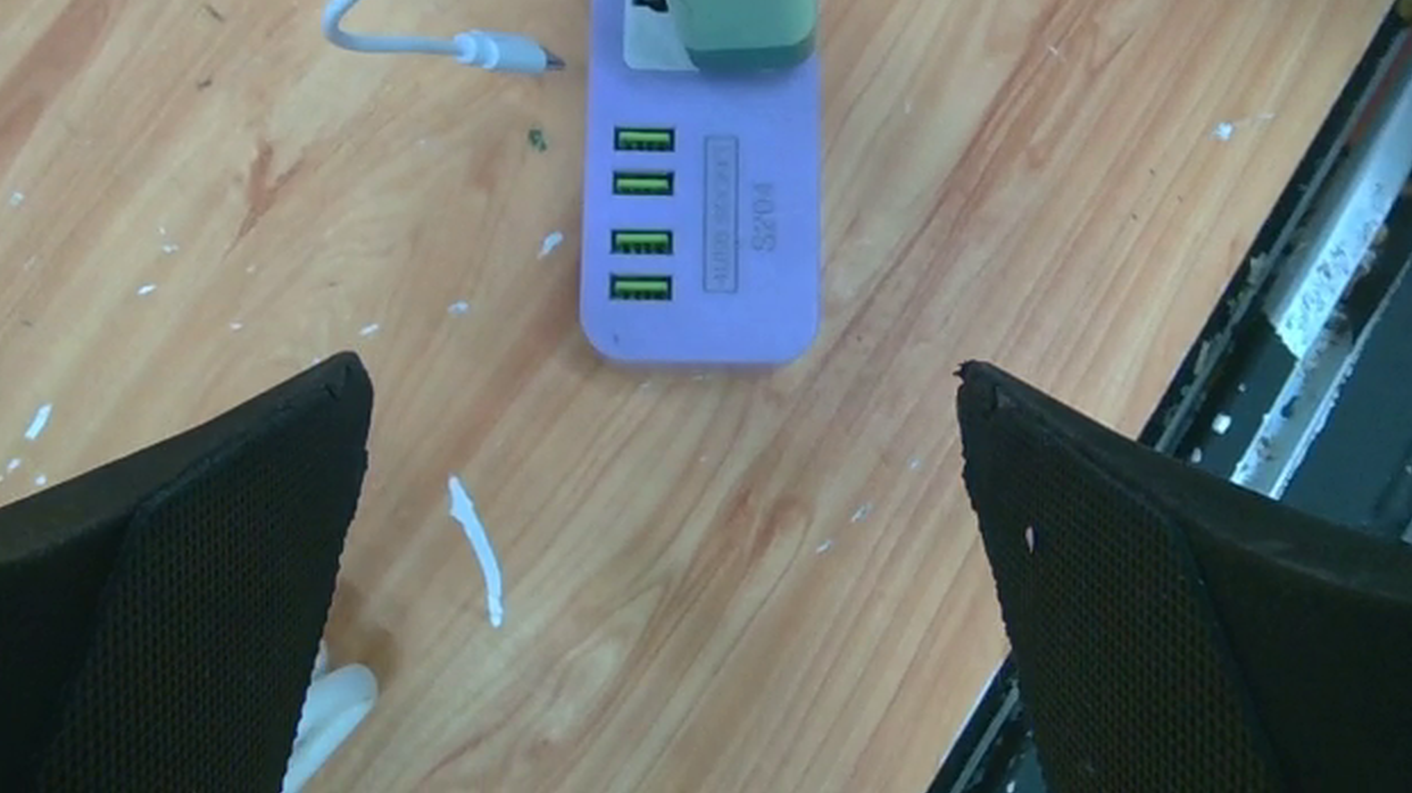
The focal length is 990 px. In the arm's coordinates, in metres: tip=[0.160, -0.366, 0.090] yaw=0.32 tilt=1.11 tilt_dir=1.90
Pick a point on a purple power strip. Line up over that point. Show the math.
Purple power strip: at (737, 316)
Where the gripper would land: (668, 419)
Offset right in the picture: about 0.015 m
Offset up in the picture: about 0.018 m
Picture right, in the arm's axes = (cos(yaw), sin(yaw)) = (cos(0.32), sin(0.32)) = (0.949, 0.315)
Picture up, in the arm's axes = (-sin(yaw), cos(yaw)) = (-0.315, 0.949)
Move = offset right * picture right + offset up * picture up = 0.015 * (0.949, 0.315) + 0.018 * (-0.315, 0.949) = (0.009, 0.022) m
Goal = tip + move = (0.160, -0.366) + (0.009, 0.022) = (0.169, -0.344) m
Distance to move = sqrt(0.009^2 + 0.022^2) = 0.024 m
Already lined up (within 0.02 m)? 0.024 >= 0.02, so no
